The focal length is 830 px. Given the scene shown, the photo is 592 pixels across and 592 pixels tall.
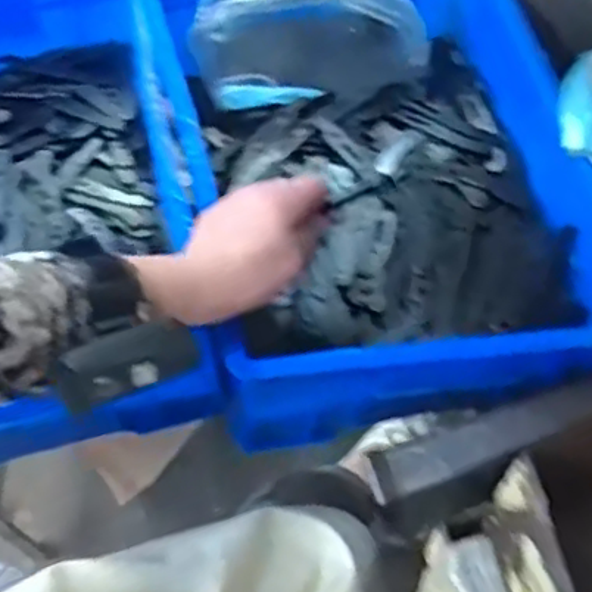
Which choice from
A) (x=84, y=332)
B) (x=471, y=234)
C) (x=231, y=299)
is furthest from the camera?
(x=471, y=234)

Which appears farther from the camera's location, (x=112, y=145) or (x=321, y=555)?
(x=112, y=145)

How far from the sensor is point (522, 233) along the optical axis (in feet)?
2.208

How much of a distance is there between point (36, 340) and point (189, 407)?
22.9 centimetres

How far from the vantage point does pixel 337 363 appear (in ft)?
1.723

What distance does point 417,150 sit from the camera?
699 millimetres

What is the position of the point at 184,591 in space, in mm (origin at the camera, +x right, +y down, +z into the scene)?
(-70, 185, 517)

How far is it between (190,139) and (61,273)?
303 mm

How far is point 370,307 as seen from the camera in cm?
64.7

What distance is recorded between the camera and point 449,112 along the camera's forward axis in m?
0.740

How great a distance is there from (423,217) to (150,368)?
0.346 m

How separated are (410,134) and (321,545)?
0.354m

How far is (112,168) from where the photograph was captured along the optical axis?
2.363 ft

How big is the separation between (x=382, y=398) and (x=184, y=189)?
25.4 centimetres

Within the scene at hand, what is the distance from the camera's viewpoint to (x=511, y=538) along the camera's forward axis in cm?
45.6

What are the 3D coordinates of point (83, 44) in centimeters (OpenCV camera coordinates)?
(-20.2, -23.8, 78.5)

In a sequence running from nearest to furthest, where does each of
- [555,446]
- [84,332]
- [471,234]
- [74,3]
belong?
[84,332] → [555,446] → [471,234] → [74,3]

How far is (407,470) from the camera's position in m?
0.578

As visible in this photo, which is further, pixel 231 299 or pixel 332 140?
pixel 332 140

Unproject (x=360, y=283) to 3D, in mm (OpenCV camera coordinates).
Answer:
(50, -10, 652)

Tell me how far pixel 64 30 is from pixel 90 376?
1.569 ft

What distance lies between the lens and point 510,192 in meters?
0.691

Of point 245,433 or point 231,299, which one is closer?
point 231,299
